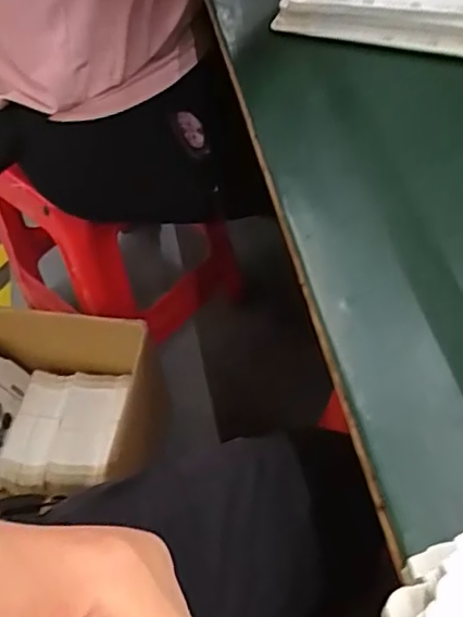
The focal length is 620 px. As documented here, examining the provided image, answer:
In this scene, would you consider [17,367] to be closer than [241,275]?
Yes

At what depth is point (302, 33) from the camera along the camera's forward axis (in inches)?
22.12

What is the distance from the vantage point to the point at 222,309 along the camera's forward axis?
1340 millimetres

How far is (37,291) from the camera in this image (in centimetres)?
121.6

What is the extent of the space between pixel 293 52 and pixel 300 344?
3.043 ft

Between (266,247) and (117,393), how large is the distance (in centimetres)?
42.5

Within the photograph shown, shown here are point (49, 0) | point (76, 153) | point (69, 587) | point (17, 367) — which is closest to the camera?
point (69, 587)

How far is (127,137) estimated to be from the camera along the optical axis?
0.756m

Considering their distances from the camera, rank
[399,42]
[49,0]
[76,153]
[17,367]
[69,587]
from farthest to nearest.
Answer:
[17,367], [76,153], [49,0], [399,42], [69,587]

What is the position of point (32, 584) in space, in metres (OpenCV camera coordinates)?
(-0.053, 0.073, 0.161)

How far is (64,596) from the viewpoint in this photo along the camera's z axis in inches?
6.21

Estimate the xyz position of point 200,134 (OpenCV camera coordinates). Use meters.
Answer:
(-0.037, -0.208, 0.756)

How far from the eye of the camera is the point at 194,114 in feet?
2.496

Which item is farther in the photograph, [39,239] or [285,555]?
[39,239]

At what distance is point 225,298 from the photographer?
1323mm

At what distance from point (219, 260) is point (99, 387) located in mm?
365

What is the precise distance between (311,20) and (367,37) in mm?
52

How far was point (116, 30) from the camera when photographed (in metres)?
0.673

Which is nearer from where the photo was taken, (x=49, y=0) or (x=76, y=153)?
(x=49, y=0)

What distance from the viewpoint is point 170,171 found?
0.778 metres

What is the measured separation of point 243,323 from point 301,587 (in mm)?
944

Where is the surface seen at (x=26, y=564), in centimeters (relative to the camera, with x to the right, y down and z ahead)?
(-5.6, 7.0, 16.7)

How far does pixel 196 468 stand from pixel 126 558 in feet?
1.130
